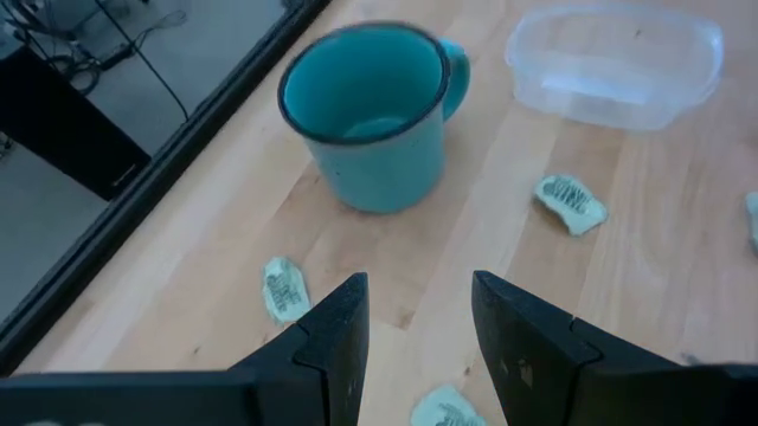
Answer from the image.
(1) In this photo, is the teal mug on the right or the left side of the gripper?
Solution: left
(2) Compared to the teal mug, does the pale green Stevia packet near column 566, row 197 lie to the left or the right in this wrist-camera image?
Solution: right
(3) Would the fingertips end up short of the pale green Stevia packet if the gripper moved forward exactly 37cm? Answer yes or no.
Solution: no
